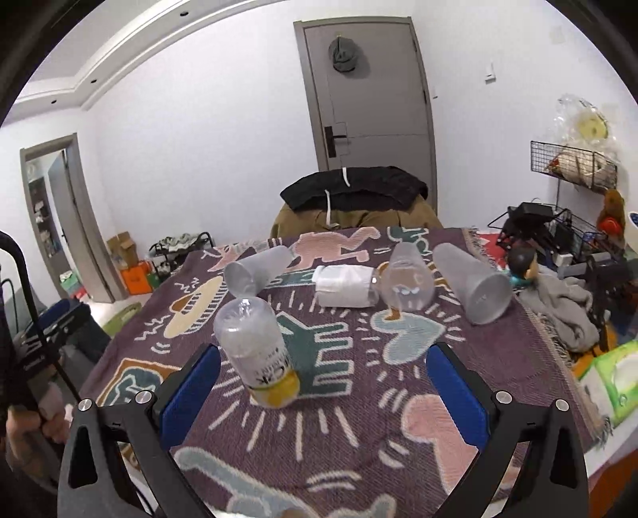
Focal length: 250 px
If the frame stays fixed, which way must the picture move to put the large frosted cup at [475, 283] in the centre, left or right?
[A] left
[B] right
A
After img = np.fliplr(img), which side of the white-wrapped cup at [345, 287] is the large frosted cup at [475, 283] on, right or left?
[A] right
[B] left
B
